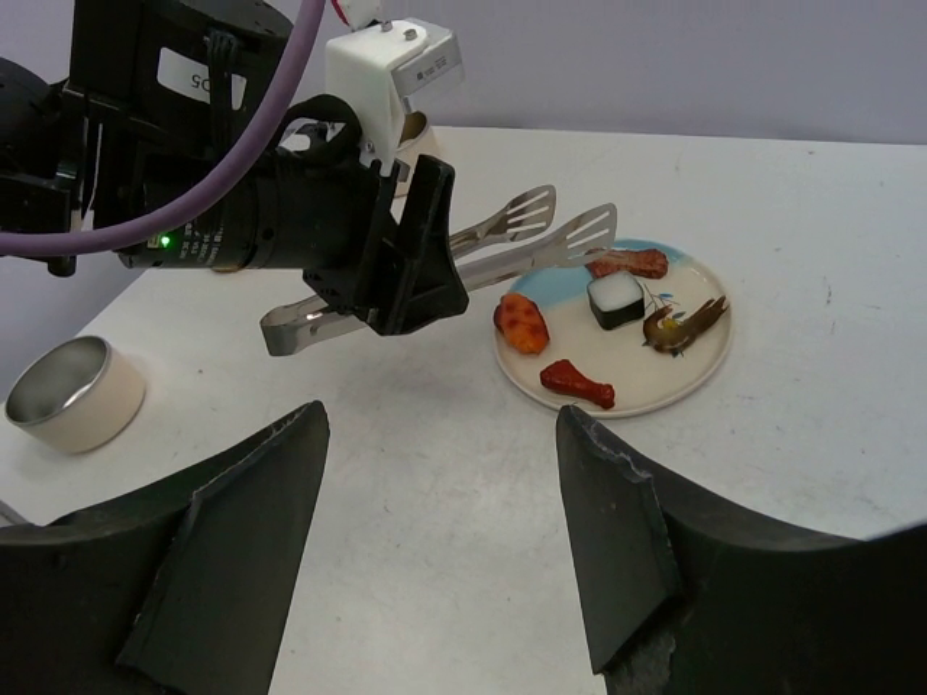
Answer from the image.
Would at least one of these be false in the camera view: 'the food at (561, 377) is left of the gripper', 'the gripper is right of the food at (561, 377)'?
Yes
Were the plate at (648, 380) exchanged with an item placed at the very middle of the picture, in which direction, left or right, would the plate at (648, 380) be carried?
Left
